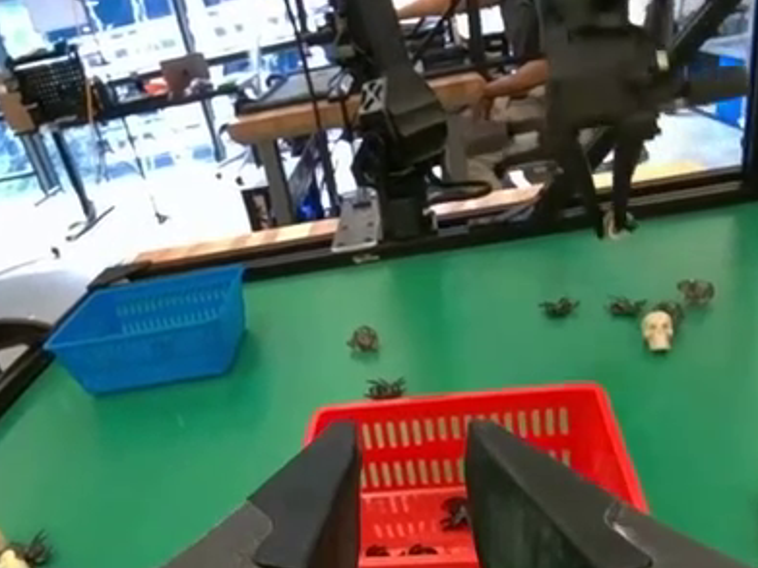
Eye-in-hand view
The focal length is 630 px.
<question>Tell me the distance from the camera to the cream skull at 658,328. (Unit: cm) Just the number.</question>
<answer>43.7</answer>
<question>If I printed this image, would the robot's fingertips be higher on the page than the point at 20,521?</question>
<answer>yes</answer>
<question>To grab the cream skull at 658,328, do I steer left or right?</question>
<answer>right</answer>
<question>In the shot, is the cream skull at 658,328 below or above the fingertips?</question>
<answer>above</answer>
